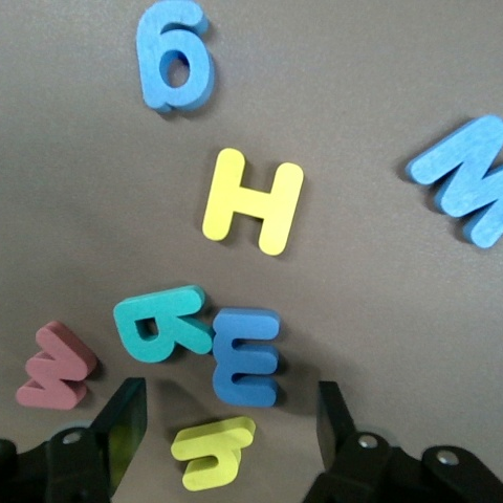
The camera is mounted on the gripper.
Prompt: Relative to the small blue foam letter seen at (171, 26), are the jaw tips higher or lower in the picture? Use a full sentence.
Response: The jaw tips are lower in the picture.

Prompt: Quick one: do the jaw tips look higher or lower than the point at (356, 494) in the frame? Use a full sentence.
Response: The jaw tips are higher in the frame.

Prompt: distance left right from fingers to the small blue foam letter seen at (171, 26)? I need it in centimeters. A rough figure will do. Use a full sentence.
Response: The side offset from the fingertips to the small blue foam letter seen at (171, 26) works out to 2 cm left.

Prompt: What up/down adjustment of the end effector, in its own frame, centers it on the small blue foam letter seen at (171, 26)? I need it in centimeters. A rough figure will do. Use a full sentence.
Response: For the arm to point straight at the small blue foam letter seen at (171, 26), its up/down shift in the gripper's own frame is 14 cm up.

